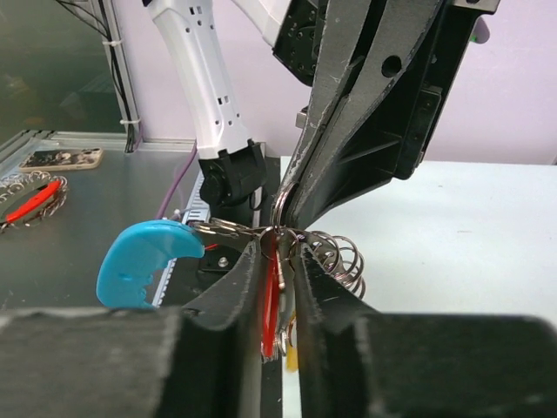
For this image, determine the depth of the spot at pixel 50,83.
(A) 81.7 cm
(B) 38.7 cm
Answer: A
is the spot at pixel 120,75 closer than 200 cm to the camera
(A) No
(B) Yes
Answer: B
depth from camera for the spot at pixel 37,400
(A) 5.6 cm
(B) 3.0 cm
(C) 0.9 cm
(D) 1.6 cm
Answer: B
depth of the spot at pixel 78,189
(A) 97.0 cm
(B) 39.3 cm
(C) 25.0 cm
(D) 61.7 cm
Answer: D
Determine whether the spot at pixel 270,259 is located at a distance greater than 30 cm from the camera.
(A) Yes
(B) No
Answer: B
